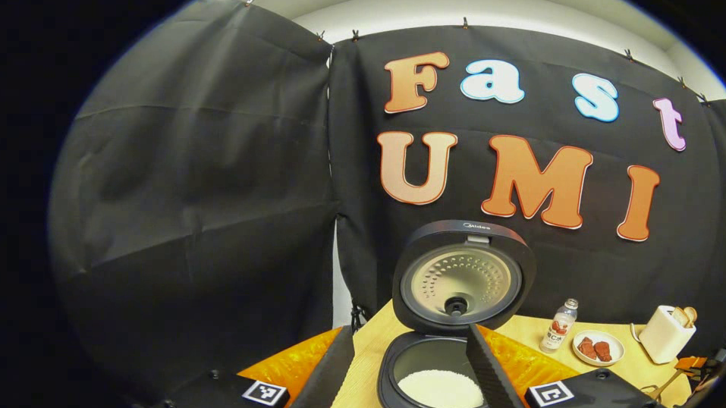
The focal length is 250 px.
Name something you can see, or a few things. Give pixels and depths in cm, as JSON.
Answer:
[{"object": "rice cooker", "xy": [437, 381], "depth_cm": 33.9}]

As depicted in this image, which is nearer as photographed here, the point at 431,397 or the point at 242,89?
the point at 431,397

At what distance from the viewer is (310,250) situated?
1007 millimetres

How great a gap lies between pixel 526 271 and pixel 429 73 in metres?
0.896

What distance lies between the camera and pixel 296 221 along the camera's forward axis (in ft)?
3.035

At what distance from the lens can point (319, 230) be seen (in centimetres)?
103.9

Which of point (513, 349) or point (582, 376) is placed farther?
point (513, 349)

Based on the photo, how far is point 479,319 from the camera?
1.134 feet

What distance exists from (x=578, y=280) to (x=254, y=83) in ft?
4.639

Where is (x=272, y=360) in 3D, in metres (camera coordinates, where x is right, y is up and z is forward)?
(-0.052, -0.087, 0.094)

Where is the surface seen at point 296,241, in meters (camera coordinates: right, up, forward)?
(-0.267, -0.161, 0.926)

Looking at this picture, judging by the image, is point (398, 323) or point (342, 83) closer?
point (398, 323)

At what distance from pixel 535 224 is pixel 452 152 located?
0.408 m

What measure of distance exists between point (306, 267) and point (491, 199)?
79.8 cm

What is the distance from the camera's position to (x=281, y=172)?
2.871 feet

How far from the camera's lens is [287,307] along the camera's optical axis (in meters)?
0.909

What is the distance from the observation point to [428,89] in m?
0.829

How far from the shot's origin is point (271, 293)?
0.837 metres
